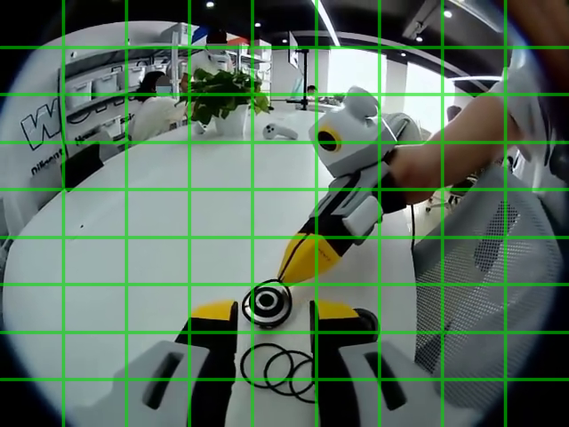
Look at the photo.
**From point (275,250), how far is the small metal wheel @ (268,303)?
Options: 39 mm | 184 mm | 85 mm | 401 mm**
85 mm

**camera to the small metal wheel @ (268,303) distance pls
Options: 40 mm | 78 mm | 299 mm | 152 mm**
152 mm

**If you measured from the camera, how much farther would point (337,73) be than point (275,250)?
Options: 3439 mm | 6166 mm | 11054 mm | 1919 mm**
3439 mm

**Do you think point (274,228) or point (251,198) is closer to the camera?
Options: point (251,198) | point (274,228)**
point (274,228)

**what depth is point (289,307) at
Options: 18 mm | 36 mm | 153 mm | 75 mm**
153 mm

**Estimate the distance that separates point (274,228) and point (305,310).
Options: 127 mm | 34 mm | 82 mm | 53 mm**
127 mm

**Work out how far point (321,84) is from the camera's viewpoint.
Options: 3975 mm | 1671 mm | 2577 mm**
3975 mm

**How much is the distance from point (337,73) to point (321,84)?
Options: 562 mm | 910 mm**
562 mm

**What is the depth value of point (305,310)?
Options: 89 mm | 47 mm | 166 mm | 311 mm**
166 mm

